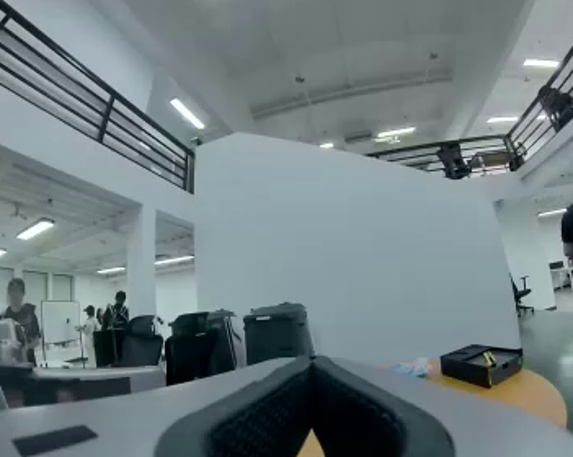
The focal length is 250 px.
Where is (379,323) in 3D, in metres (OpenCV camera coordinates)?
(0.956, 1.006, 2.353)

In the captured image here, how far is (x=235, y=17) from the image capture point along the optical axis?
3645 mm

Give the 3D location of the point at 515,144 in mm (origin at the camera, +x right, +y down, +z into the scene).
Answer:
(4989, -1942, 3962)

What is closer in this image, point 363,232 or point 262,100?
point 363,232

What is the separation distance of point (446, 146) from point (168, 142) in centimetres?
512.8

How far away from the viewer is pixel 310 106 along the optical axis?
5869 mm

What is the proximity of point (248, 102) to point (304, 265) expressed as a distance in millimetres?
4741

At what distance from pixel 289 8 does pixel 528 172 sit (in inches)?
206.27

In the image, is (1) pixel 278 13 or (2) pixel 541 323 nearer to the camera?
(2) pixel 541 323

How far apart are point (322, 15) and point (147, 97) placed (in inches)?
130.33

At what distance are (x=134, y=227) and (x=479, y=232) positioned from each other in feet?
12.84

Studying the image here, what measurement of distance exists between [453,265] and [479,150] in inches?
134.89

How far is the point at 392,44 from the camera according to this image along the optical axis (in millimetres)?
4166

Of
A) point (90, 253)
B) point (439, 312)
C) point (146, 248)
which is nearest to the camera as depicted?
point (439, 312)

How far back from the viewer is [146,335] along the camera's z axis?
1.58m

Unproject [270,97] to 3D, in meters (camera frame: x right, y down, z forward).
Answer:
(-0.450, -3.172, 5.617)

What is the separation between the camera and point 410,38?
3.97 metres

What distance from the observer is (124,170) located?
253.5 centimetres

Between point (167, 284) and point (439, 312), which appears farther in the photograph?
point (167, 284)

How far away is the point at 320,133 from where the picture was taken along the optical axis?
6.88m

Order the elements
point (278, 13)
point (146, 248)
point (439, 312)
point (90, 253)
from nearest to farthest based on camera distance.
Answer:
point (439, 312) < point (146, 248) < point (278, 13) < point (90, 253)

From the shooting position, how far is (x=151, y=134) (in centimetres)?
315.6

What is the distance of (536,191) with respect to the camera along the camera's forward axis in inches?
128.08
